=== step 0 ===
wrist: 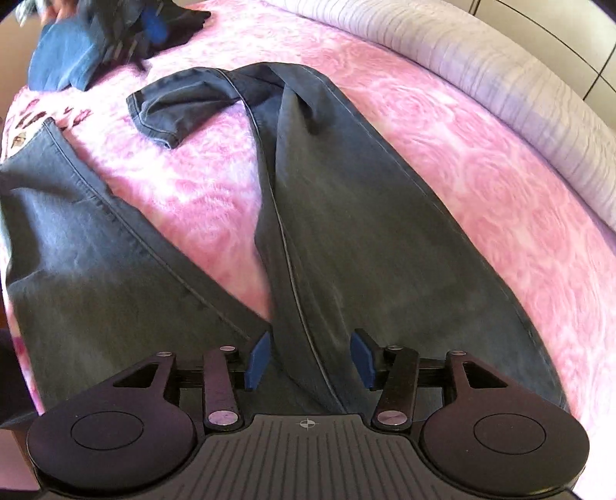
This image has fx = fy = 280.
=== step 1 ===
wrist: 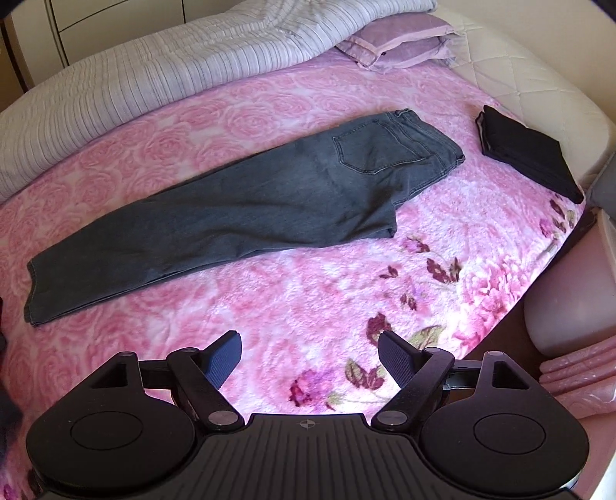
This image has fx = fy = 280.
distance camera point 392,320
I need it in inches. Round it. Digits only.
15

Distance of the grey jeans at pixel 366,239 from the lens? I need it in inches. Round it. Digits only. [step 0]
10

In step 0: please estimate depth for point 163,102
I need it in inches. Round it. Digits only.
12

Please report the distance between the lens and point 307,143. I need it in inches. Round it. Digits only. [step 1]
20

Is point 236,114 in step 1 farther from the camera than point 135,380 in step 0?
Yes

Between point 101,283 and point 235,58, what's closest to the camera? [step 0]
point 101,283

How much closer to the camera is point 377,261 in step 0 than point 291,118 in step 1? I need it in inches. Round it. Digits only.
12

